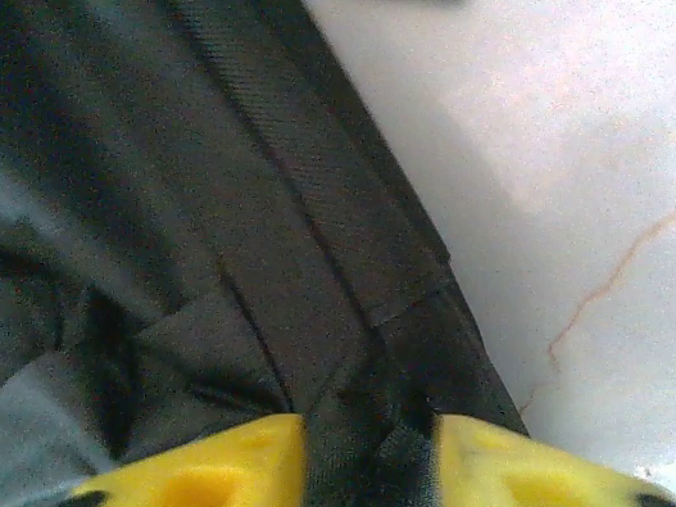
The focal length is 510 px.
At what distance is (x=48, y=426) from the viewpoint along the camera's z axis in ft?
0.467

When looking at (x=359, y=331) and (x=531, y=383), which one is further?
(x=531, y=383)

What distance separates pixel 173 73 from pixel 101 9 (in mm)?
27

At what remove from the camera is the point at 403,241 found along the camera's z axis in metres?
0.125

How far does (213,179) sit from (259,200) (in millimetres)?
14

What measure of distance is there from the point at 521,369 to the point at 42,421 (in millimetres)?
146

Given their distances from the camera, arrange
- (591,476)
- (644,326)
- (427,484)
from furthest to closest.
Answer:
1. (644,326)
2. (427,484)
3. (591,476)

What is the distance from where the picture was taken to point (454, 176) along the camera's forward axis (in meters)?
0.167

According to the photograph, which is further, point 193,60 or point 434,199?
point 434,199

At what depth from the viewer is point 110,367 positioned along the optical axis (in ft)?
0.475

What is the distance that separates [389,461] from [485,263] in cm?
7.4

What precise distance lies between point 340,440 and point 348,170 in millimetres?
68

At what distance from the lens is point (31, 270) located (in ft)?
0.530

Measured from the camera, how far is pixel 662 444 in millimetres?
150

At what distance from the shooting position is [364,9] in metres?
0.172

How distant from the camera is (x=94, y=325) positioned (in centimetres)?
14.7

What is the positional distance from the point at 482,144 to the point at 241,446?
122 mm

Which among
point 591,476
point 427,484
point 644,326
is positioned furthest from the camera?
point 644,326

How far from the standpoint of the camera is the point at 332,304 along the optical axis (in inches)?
4.99

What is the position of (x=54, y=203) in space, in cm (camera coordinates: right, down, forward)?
(-8.0, -1.4, 14.5)

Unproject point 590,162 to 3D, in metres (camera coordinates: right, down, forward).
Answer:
(0.076, -0.027, 0.147)

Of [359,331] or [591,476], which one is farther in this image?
[359,331]

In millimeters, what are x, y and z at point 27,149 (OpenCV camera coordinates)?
(-86, -29, 145)
